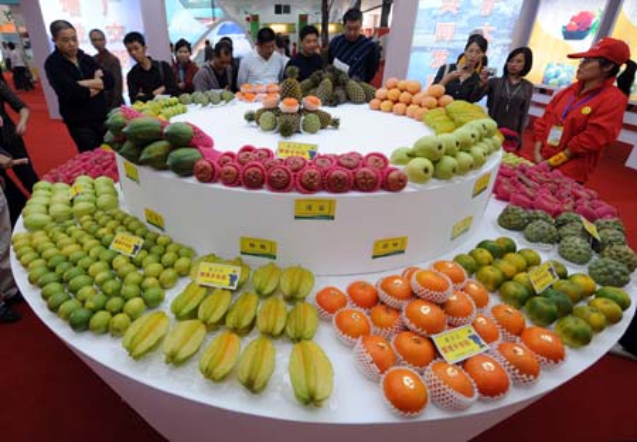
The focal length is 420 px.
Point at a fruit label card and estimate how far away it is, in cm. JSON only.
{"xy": [459, 343], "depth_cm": 78.4}
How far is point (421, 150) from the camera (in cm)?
99.3
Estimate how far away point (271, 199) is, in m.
0.892
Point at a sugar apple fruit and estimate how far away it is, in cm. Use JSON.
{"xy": [609, 272], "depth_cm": 101.8}
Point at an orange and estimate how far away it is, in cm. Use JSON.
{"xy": [405, 390], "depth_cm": 69.5}
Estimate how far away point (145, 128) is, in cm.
97.6
